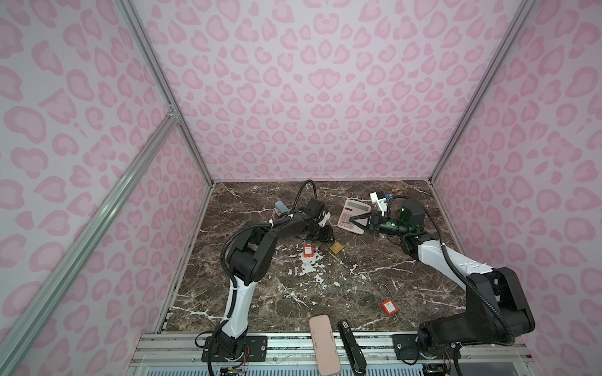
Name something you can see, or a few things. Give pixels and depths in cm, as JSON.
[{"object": "brass padlock", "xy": [336, 247], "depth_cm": 96.8}, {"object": "pink case", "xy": [328, 360], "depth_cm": 70.7}, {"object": "blue stapler", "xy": [281, 208], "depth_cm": 104.4}, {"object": "black stapler", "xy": [359, 364], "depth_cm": 67.1}, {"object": "pink calculator", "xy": [352, 208], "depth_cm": 108.0}, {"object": "aluminium base rail", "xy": [488, 353], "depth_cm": 74.1}]
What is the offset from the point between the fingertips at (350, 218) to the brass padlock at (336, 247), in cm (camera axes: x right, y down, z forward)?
-2.9, 13.2, 16.5
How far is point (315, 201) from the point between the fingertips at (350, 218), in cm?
13.6
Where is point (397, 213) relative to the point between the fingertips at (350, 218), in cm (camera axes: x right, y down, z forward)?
13.7, -2.1, -6.3
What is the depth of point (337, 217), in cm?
107.5
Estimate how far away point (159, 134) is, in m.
0.836
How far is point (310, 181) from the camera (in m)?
0.890
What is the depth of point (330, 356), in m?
0.714
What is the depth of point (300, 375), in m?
0.707
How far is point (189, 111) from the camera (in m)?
0.964
